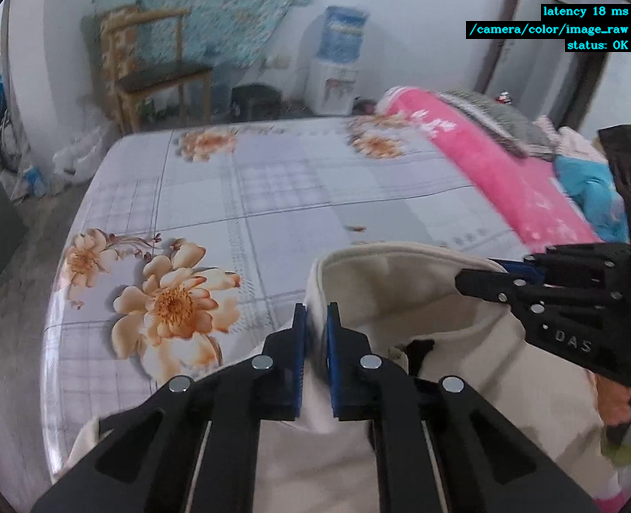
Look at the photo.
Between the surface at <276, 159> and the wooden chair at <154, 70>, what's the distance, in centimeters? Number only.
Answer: 112.3
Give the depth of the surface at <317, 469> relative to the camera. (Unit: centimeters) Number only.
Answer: 13.4
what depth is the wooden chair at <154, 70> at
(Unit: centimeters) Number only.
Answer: 84.4
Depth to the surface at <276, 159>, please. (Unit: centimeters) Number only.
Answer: 35.2
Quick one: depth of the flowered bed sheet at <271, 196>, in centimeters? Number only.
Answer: 30.1
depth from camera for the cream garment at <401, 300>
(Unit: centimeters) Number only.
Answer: 18.6
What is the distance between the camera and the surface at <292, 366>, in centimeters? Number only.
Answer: 8.0
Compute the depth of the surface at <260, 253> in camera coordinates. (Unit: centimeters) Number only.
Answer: 24.9
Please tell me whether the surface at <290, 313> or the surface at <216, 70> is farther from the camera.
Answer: surface at <216, 70>
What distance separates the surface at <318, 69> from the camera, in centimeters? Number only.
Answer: 136.6
